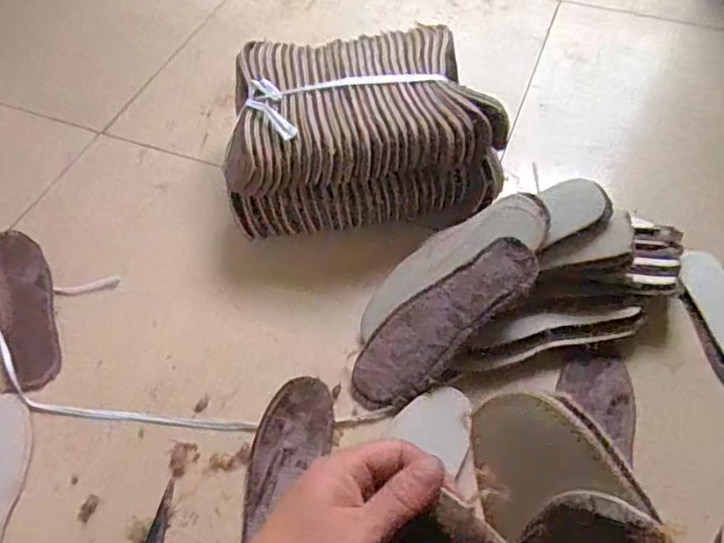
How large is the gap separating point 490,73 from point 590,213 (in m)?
0.434

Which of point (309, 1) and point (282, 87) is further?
point (309, 1)

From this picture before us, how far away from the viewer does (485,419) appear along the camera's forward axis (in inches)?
12.19

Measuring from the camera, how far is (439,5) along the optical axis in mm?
1126

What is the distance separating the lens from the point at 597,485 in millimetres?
269

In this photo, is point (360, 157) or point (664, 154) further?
point (664, 154)

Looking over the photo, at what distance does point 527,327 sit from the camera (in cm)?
65.2

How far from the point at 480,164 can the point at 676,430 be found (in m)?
0.373

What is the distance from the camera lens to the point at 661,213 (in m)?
0.819

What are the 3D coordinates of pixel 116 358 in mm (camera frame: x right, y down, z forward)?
(-296, 104, 714)

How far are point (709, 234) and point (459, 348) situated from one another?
0.421m

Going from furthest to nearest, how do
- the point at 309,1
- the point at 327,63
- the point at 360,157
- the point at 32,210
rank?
1. the point at 309,1
2. the point at 32,210
3. the point at 327,63
4. the point at 360,157

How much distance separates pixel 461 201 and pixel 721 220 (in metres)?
0.372

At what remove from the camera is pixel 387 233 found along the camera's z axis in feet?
2.584

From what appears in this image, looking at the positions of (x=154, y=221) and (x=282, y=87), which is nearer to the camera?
(x=282, y=87)

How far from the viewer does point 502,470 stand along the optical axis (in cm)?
30.4

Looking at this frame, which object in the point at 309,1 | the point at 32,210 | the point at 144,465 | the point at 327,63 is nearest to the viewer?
the point at 144,465

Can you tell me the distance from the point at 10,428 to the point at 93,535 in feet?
0.537

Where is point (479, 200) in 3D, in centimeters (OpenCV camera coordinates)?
(15.1, -9.1, 76.0)

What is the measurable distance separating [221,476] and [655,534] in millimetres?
475

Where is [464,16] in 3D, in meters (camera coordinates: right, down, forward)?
(0.190, -0.475, 1.100)

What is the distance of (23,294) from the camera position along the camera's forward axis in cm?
76.2

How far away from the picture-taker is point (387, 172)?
735 mm
